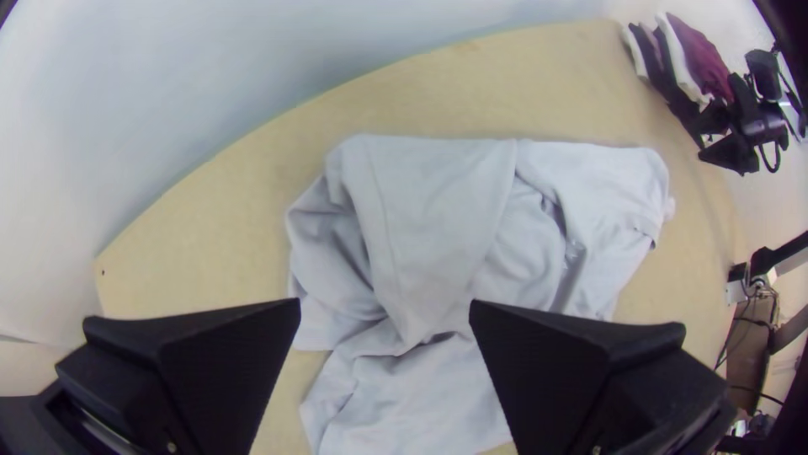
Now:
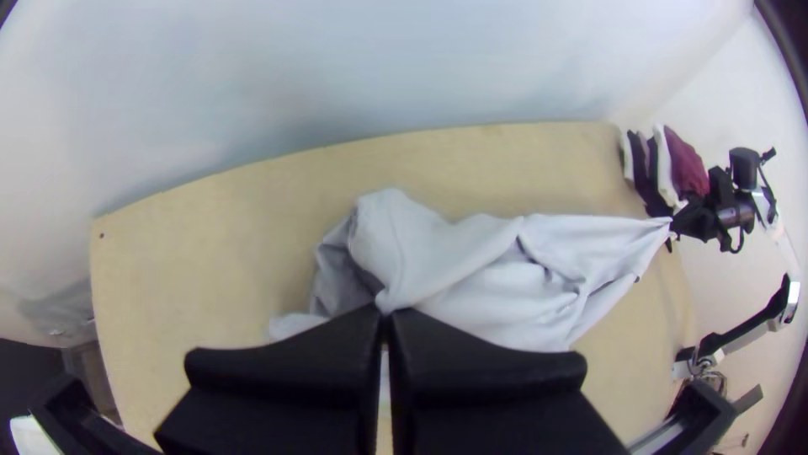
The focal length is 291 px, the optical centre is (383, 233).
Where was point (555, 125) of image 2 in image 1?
[544, 30]
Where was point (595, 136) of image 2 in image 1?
[594, 35]
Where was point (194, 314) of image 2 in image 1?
hidden
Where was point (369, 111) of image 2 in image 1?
[319, 72]
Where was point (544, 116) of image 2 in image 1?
[532, 25]
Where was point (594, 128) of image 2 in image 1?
[591, 27]
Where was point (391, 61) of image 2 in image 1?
[318, 14]
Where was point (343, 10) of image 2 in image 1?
out of view
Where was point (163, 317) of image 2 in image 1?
hidden
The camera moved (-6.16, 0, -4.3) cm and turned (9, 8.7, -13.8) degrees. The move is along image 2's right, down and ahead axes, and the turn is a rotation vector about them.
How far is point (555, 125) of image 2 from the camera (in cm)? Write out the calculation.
Match in image 1: (544, 30)
Lens distortion: too large to triangulate
Estimated depth ≈ 49.9 cm
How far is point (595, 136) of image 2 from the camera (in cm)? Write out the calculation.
Match in image 1: (594, 35)
Lens distortion: too large to triangulate
Estimated depth ≈ 54.6 cm
